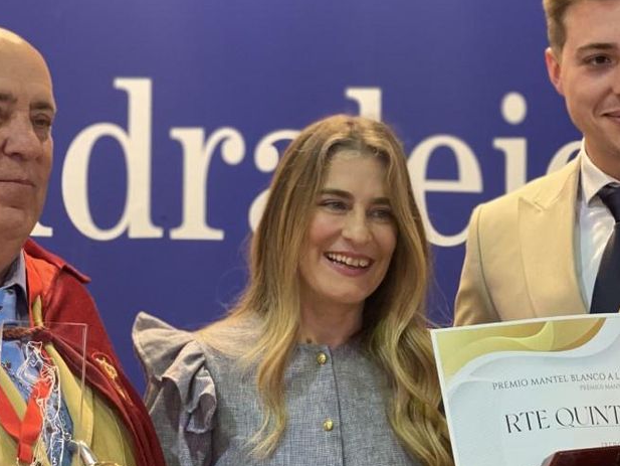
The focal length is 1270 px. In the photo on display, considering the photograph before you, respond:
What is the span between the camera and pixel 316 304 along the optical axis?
9.05 feet

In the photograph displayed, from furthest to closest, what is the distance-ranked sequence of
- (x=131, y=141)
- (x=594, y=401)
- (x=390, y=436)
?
(x=131, y=141) > (x=390, y=436) > (x=594, y=401)

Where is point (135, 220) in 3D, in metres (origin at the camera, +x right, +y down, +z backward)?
(-0.51, -0.04, -3.76)

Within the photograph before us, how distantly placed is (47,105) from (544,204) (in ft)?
3.43

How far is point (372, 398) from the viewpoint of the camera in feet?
8.75

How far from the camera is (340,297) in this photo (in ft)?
8.71

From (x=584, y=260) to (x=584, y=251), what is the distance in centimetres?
2

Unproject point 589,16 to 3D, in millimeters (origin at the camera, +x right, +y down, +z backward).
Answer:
(564, -436, -2572)

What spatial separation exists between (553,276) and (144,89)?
5.46 ft

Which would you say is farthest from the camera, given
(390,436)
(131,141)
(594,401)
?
(131,141)

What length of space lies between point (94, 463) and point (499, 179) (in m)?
1.88

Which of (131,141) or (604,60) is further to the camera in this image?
(131,141)

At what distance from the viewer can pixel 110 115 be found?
12.3ft

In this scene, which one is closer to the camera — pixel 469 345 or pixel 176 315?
pixel 469 345

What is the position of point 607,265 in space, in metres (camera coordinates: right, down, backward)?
(0.58, 0.06, -2.46)

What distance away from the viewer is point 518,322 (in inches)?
89.0

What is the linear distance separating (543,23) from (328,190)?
1440 millimetres

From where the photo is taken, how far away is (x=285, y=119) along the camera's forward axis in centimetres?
380

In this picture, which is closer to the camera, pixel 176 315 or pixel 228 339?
pixel 228 339

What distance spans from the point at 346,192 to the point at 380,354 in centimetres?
36

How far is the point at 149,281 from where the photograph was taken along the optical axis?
12.4ft

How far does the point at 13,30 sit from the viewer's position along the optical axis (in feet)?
12.2

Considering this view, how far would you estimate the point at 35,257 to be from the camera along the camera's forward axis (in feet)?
9.28
